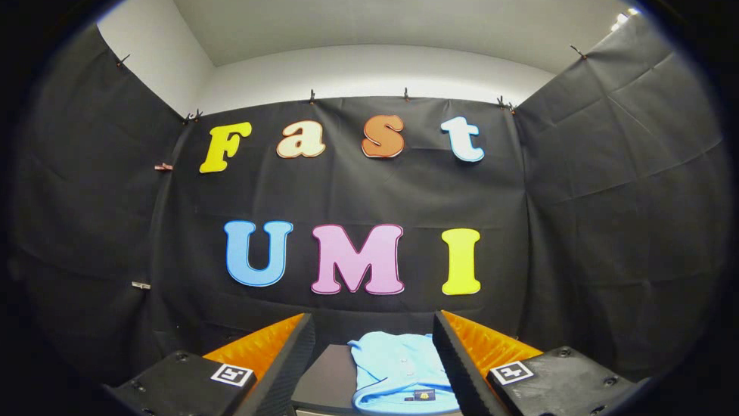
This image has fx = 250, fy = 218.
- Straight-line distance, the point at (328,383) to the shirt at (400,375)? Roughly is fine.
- 13 cm
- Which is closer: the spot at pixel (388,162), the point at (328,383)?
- the point at (328,383)
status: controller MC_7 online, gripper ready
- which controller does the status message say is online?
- MC_7
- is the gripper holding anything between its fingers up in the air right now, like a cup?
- no, there's no cup held between the gripper's fingers.
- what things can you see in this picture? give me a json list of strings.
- ["colorful letters", "black fabric backdrop", "clips", "folded light blue cloth", "dark surface", "gripper fingers", "square black and white markers", "white wall", "ceiling"]
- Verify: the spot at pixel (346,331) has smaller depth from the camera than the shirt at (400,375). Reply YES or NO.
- NO
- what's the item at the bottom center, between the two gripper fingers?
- it's a folded light blue piece of fabric that looks like a shirt.
